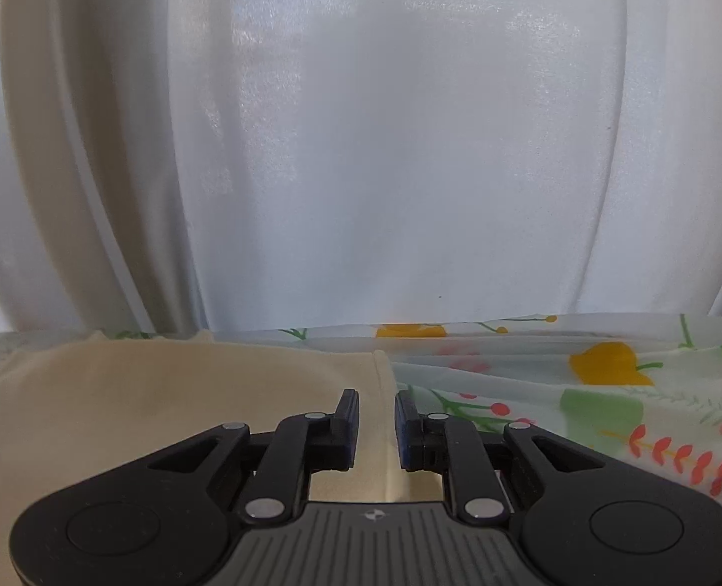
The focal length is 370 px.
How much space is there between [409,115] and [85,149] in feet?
0.81

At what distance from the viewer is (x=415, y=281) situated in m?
0.29

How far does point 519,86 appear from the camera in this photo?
19.1 centimetres

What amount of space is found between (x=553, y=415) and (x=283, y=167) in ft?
0.75

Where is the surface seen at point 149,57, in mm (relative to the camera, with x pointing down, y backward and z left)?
(-165, -189, 147)

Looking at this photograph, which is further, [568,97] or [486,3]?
[568,97]

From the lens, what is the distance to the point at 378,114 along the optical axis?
213 mm

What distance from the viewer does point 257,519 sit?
0.05 m

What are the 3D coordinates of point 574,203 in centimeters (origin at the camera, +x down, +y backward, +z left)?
(-6.6, -23.2, -15.3)

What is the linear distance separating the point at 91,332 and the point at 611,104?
47.8 centimetres

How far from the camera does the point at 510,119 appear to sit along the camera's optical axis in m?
0.20

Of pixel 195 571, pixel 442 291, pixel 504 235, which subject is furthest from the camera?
pixel 442 291

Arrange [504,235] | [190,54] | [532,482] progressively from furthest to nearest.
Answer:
[504,235] > [190,54] > [532,482]

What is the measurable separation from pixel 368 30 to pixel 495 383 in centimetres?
22.9

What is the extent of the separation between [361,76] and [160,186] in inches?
6.53

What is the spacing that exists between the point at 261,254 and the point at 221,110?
0.11m

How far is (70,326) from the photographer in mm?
303

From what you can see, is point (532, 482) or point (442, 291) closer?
point (532, 482)

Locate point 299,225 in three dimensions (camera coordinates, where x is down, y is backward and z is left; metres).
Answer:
(-0.049, -0.262, 0.044)

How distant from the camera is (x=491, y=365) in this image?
0.24 m

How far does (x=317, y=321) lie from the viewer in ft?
1.03

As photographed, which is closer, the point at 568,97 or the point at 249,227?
the point at 568,97

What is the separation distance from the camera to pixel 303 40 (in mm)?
184
